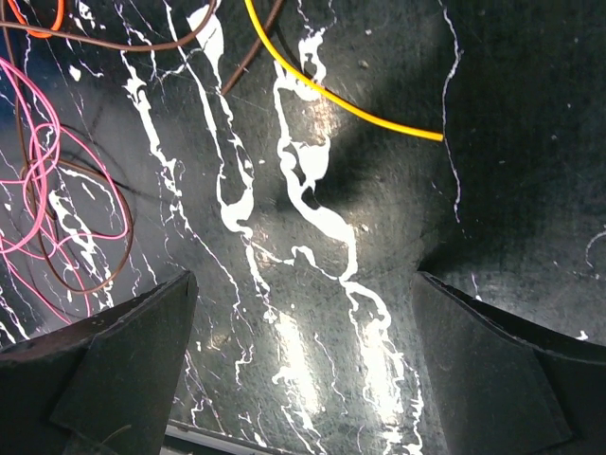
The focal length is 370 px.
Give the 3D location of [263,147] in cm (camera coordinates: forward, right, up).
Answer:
(15.1, -1.8, 3.4)

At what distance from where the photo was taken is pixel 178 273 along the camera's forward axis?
0.211m

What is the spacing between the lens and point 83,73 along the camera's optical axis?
17.1 cm

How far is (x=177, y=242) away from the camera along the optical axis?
19.9cm

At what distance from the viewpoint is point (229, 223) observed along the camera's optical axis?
17.8cm

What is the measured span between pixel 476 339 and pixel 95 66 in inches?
7.39

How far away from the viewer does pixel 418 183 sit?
0.133 m

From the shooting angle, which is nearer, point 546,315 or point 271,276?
point 546,315

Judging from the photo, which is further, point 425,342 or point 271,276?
point 271,276

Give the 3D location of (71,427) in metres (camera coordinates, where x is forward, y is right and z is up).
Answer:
(0.070, -0.045, -0.037)

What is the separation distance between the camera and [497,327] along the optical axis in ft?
0.287

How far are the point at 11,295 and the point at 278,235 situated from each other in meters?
0.287

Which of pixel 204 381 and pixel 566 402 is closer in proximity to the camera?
pixel 566 402

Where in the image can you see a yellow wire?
[351,106]

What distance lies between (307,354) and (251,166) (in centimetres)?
10.5

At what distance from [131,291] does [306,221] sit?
0.476 ft

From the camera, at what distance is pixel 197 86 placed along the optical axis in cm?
15.1

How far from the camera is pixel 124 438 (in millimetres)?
90
